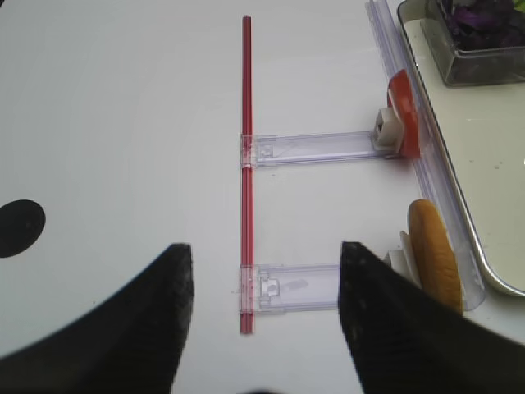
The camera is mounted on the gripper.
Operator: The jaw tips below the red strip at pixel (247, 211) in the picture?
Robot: Yes.
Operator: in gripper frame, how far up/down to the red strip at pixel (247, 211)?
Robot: Go 95 mm down.
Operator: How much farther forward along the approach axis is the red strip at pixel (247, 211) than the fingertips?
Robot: Close to 235 mm.
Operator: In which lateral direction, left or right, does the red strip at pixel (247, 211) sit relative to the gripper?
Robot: Left, no doubt.
